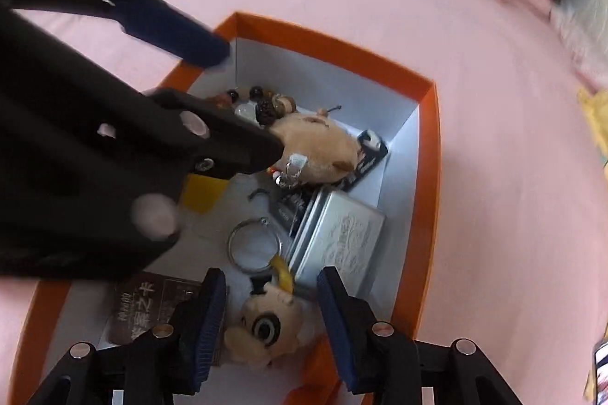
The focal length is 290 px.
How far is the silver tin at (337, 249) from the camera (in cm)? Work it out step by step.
Real size ~ 3.5 cm
Edge pixels: (297, 234), (369, 261)
Size in pixels = sqrt((369 - 297)**2 + (261 - 234)**2) = 77 px
Depth = focal length * real size / size in pixels = 290 * 3.5 / 77 = 13.2 cm
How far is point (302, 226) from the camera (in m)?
0.127
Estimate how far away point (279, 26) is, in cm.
13.6
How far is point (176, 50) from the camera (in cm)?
9.8
